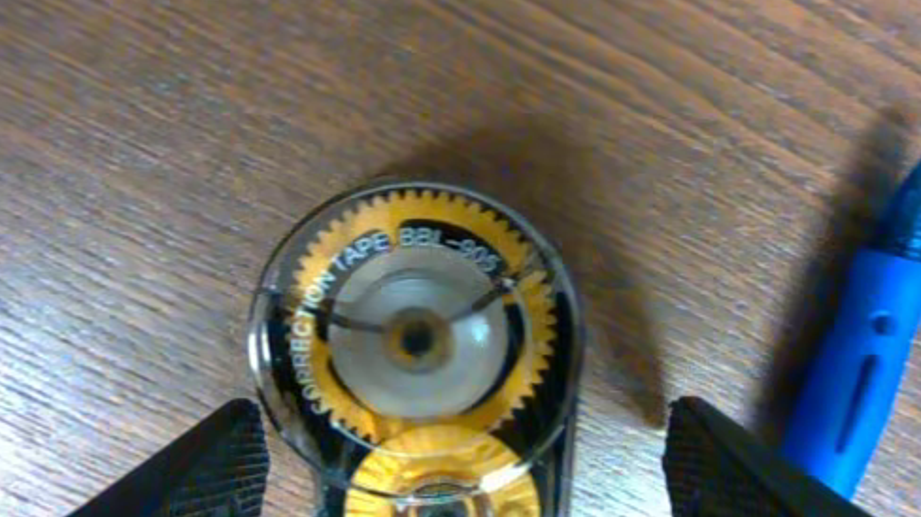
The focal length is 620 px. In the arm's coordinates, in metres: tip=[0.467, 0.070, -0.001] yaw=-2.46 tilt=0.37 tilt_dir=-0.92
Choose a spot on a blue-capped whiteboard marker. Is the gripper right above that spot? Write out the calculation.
Blue-capped whiteboard marker: pixel (842, 410)
Spot straight below the gripper: (467, 429)
Offset right in the picture ≈ 0.057 m
Offset up in the picture ≈ 0.005 m
Picture right, in the arm's axes = (cos(yaw), sin(yaw)) = (cos(-2.46), sin(-2.46)) = (-0.777, -0.630)
Picture up, in the arm's axes = (-sin(yaw), cos(yaw)) = (0.630, -0.777)
Move = offset right × picture right + offset up × picture up = 0.057 × (-0.777, -0.630) + 0.005 × (0.630, -0.777) = (-0.041, -0.040) m
Goal = tip + move = (0.467, 0.070) + (-0.041, -0.040) = (0.426, 0.030) m
Distance to move = √((-0.041)² + (-0.040)²) = 0.057 m
Lined up (within 0.02 m)? 0.057 ≥ 0.02, so no
